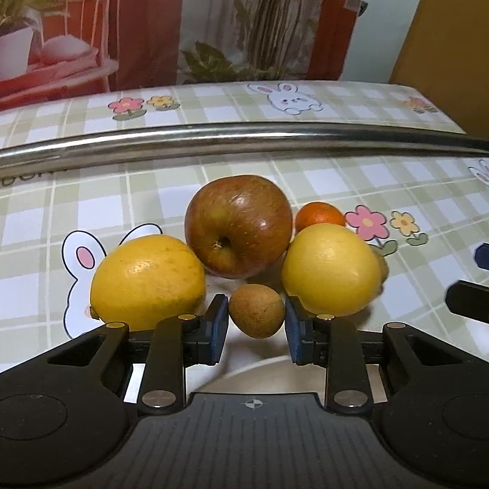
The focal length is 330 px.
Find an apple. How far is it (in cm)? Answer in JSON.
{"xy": [238, 225], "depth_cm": 17.8}
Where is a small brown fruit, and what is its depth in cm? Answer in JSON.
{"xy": [256, 310], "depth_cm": 13.8}
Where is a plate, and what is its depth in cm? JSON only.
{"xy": [261, 371], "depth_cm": 15.2}
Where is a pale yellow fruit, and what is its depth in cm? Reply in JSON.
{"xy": [330, 268], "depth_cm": 17.5}
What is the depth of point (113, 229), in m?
0.22
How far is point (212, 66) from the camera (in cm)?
58.3
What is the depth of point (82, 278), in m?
0.19
